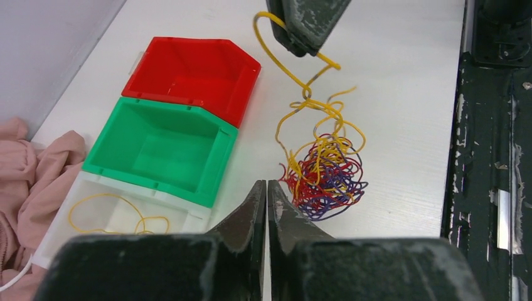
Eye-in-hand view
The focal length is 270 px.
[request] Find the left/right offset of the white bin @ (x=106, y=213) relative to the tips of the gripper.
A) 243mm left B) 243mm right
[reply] A
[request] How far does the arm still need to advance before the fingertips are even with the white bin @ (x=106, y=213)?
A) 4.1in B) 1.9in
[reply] A
